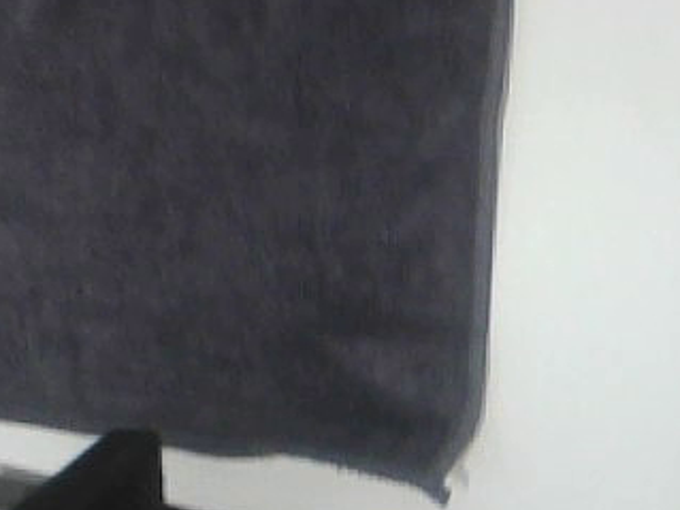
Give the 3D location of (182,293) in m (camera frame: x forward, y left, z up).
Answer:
(0.377, 0.054, -0.013)

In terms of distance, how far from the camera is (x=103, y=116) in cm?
37.4

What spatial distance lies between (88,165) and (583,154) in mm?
171

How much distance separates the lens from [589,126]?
323mm

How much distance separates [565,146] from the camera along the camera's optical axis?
326 mm

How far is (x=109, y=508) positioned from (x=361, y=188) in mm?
252

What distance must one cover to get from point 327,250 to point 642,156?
0.108m

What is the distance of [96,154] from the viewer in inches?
14.87

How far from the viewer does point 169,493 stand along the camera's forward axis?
39.8 cm

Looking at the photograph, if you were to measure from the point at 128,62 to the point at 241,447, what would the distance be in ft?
0.453

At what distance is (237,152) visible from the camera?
36.1cm

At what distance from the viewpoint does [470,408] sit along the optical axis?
351mm

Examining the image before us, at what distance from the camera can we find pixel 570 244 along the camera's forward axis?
0.332m

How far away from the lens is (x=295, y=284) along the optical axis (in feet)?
1.191

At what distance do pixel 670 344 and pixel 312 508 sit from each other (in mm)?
139

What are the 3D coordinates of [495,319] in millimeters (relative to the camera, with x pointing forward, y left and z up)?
(344, -51, -21)

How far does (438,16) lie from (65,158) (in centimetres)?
14.2

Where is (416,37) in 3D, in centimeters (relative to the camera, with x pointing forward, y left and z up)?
(33.4, -2.4, 6.9)
